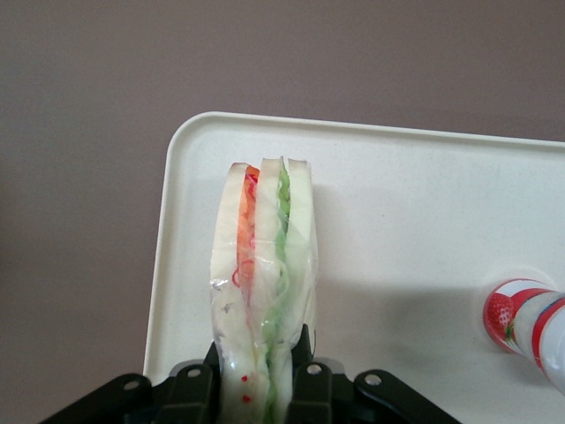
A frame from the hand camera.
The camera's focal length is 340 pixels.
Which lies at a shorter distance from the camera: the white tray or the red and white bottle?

The red and white bottle.

